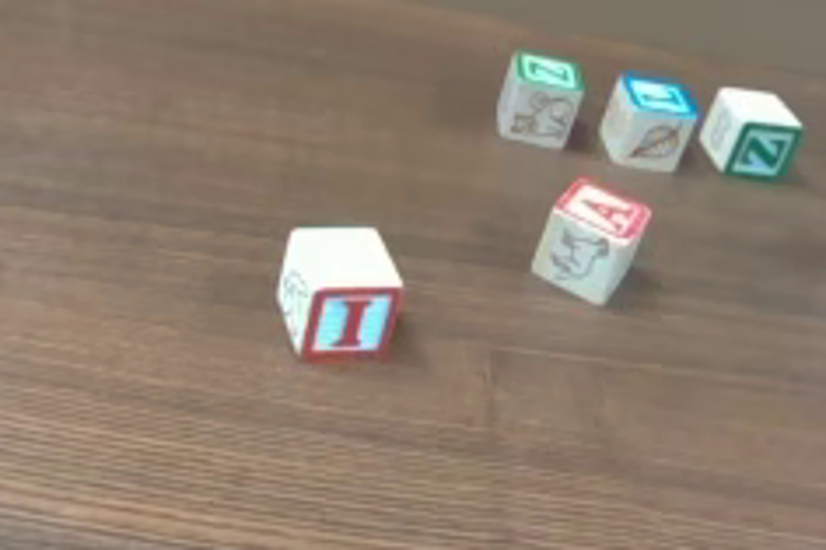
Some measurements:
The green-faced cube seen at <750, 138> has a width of 4.2 cm.
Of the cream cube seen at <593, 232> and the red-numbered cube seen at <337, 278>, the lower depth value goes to the red-numbered cube.
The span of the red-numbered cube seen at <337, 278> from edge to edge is 4.0 cm.
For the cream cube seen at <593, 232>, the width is 3.1 cm.
